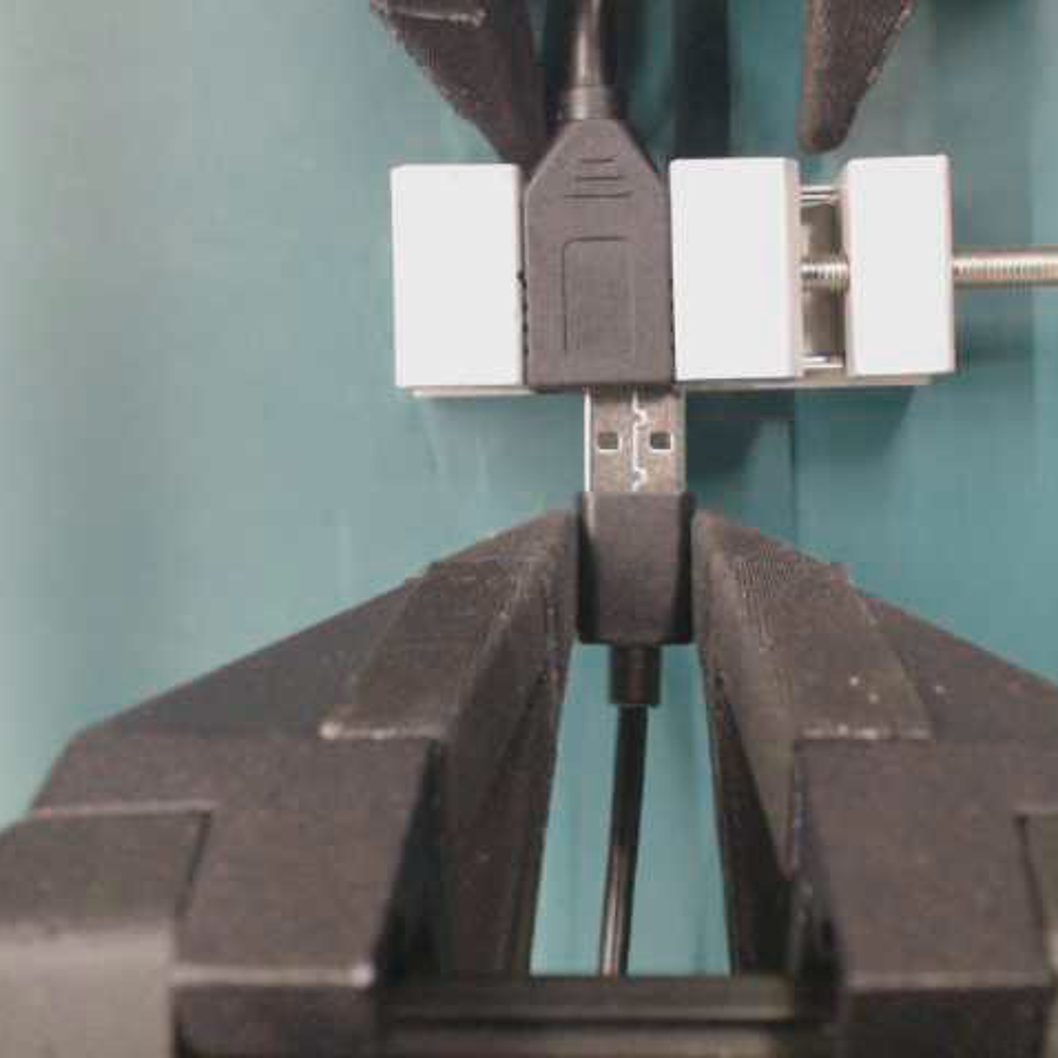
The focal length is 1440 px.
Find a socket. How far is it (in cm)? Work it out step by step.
Position in the image: (598, 271)
Edges: (525, 192), (662, 192)
Apparent size = 662 - 525 = 137 px
True size ≈ 1.3 cm
Depth = focal length · true size / apparent size = 1440 · 1.3 / 137 = 13.7 cm
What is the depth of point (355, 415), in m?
0.17
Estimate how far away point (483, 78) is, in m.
0.13
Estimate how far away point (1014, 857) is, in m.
0.07
